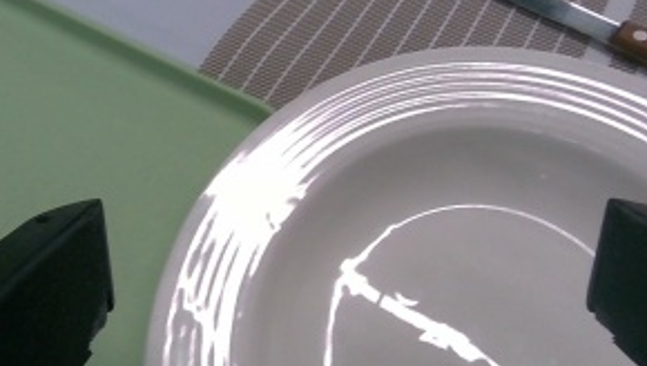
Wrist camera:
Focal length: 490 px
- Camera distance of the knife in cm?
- About 22.7 centimeters.
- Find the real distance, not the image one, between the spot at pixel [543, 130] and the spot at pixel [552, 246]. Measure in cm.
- About 4.2 centimeters.
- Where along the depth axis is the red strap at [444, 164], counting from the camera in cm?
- I don't see a red strap.
